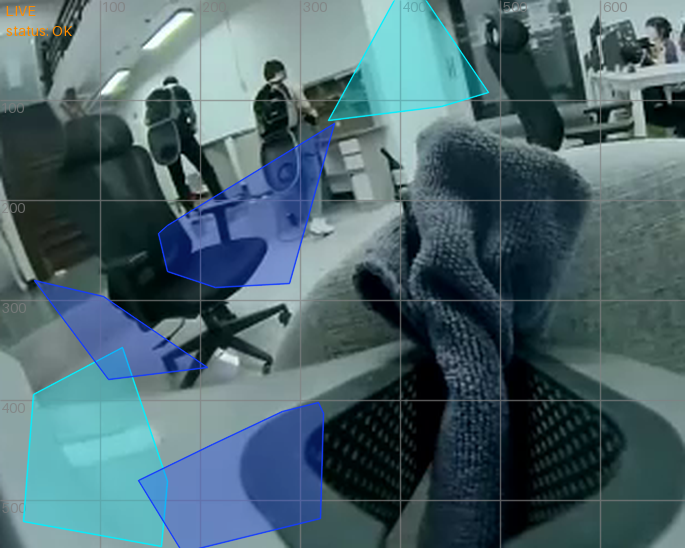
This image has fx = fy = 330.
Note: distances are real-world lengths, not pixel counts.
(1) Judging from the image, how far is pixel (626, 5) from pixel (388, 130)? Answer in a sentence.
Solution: The distance from pixel (626, 5) to pixel (388, 130) is 351 cm.
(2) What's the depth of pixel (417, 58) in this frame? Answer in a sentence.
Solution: The range from the camera to pixel (417, 58) is 314 cm.
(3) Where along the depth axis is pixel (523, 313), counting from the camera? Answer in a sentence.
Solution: The estimated depth of pixel (523, 313) from the camera is 9 cm.
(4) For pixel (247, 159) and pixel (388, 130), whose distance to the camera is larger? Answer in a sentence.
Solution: From the camera's viewpoint, the farther of pixel (247, 159) and pixel (388, 130) is pixel (247, 159).
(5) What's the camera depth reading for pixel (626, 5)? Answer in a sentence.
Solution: From where the picture was taken, pixel (626, 5) is about 211 cm away.
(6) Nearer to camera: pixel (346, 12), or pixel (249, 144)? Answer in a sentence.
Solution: In the depth comparison of pixel (346, 12) and pixel (249, 144), the closer one is pixel (346, 12).
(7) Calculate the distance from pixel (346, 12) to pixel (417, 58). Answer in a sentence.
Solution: The distance of pixel (346, 12) from pixel (417, 58) is about 104 cm.
